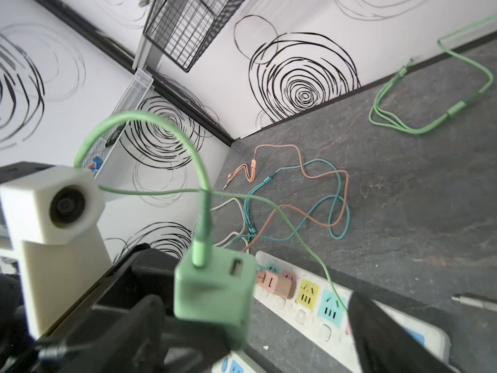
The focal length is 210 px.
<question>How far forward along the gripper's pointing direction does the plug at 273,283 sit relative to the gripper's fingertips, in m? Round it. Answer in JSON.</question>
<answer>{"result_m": 0.16}</answer>
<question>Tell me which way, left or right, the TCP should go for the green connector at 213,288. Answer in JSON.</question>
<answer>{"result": "left"}</answer>
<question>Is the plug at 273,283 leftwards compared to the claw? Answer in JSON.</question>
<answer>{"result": false}</answer>
